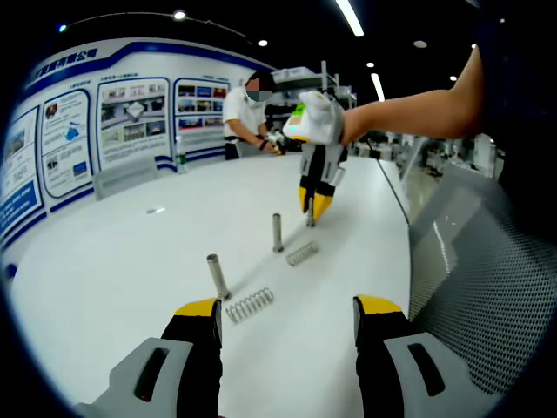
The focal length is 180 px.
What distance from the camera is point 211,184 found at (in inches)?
26.70

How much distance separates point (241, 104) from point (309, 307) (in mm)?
1646

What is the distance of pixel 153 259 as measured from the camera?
0.243 m

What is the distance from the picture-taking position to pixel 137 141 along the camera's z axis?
148.9 centimetres

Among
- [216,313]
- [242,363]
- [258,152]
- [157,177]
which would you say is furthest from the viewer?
[258,152]

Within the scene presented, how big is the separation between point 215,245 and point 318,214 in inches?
7.12

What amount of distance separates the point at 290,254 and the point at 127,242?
33.7cm

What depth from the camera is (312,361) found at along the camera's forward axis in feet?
0.391

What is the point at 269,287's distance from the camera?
0.206 m

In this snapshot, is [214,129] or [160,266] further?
[214,129]

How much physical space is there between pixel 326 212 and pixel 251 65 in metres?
3.443

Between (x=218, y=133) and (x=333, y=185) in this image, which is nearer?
(x=333, y=185)

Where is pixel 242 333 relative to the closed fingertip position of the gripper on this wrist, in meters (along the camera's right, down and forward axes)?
(-0.043, 0.056, 0.032)

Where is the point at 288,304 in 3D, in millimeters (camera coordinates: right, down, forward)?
(6, 98, 184)

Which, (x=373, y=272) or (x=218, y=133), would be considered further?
(x=218, y=133)

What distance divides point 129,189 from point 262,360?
3.430 feet

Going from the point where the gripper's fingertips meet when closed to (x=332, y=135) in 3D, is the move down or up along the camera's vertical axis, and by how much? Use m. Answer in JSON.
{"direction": "up", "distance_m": 0.170}

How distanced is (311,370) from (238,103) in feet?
5.576

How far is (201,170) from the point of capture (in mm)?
1000

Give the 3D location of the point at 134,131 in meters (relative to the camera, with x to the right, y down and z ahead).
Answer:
(-1.660, -0.922, 1.403)

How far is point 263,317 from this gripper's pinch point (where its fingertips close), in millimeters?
74

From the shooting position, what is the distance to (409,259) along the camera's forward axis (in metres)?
0.236

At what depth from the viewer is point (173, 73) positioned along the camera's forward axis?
1.505m

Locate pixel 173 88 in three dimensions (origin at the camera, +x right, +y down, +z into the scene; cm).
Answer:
(-137.1, -156.8, 160.7)

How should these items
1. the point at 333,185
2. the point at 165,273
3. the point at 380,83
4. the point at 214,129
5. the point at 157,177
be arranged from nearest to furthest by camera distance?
1. the point at 165,273
2. the point at 333,185
3. the point at 157,177
4. the point at 214,129
5. the point at 380,83

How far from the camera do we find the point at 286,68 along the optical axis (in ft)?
10.767

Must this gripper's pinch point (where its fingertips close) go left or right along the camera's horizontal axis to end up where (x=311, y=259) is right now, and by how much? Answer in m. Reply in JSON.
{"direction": "right", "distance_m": 0.036}
